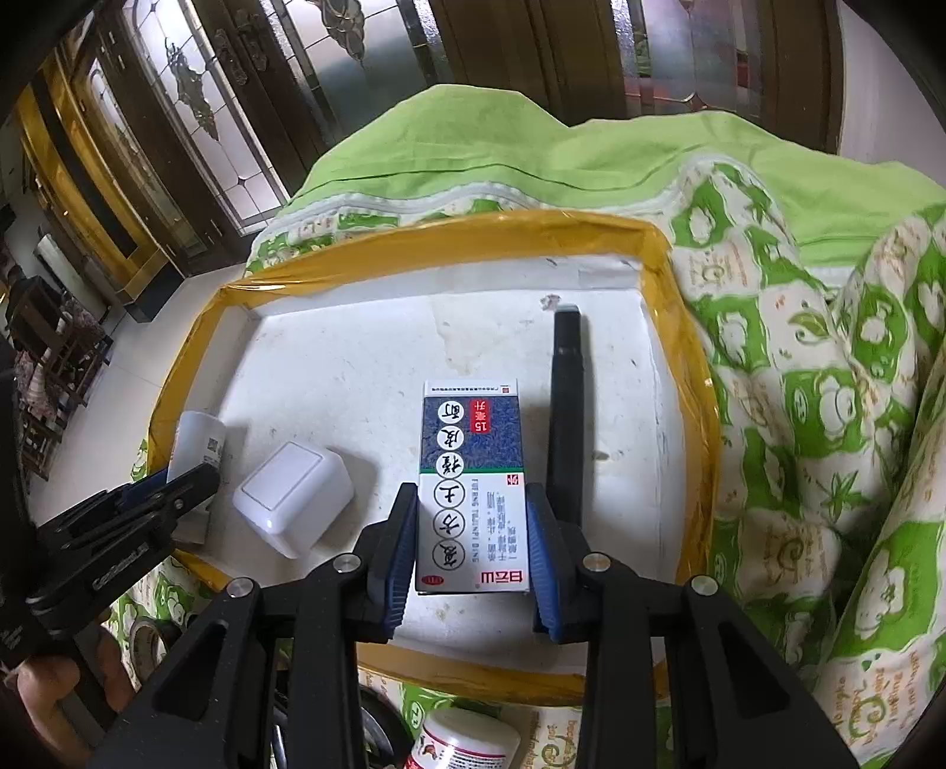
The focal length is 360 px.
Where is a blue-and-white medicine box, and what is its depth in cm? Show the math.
Location: (472, 485)
Opposite edges: (417, 487), (525, 487)
Span in the image = 525 - 417 = 108 px
Actual span ≈ 3.4 cm
Depth = focal length · actual span / span in the image = 360 · 3.4 / 108 = 11.3 cm
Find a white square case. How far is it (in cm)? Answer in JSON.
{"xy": [294, 497], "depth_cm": 13.1}
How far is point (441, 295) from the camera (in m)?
0.207
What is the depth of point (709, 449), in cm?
9.9
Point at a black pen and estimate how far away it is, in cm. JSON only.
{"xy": [565, 409], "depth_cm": 14.5}
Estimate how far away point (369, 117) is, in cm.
82.2
